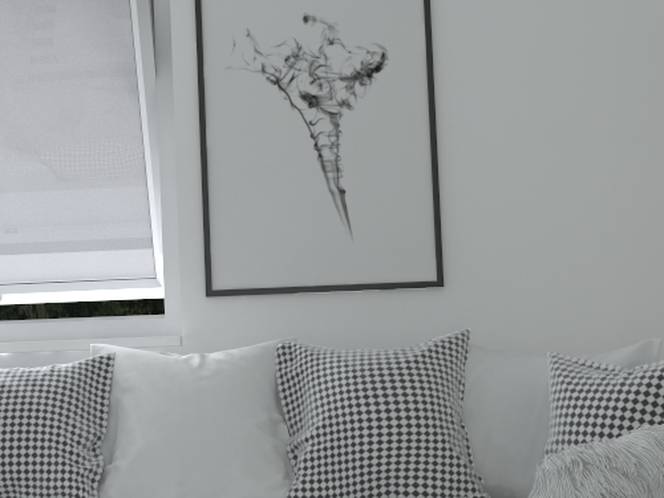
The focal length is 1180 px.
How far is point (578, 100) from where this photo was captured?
368cm

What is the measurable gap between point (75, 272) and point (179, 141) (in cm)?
75

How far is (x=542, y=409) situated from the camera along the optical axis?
305 cm

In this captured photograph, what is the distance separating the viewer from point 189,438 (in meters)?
2.97

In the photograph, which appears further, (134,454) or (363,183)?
(363,183)

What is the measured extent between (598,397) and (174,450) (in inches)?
41.0

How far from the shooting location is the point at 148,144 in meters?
3.87

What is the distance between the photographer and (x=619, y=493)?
5.92 ft

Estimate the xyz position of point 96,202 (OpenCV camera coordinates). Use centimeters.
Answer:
(-80, -16, 397)

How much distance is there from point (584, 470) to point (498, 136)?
1958mm

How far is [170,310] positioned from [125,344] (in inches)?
10.4

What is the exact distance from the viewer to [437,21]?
12.1 ft

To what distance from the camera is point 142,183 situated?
3951 mm

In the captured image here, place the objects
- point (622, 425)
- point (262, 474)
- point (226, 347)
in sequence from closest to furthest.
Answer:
point (622, 425), point (262, 474), point (226, 347)

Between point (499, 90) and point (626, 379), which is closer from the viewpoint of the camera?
point (626, 379)

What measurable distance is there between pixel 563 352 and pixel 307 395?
2.99 feet

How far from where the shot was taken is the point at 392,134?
3.64 meters

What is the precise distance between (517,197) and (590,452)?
186 centimetres

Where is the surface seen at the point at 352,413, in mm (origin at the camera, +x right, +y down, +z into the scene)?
(51, 419, 2991)

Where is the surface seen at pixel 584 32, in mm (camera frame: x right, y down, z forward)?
(764, -656, 3703)

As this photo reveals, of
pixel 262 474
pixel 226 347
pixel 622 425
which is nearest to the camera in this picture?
pixel 622 425

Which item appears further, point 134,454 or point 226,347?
point 226,347

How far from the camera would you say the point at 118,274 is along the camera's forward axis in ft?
13.4
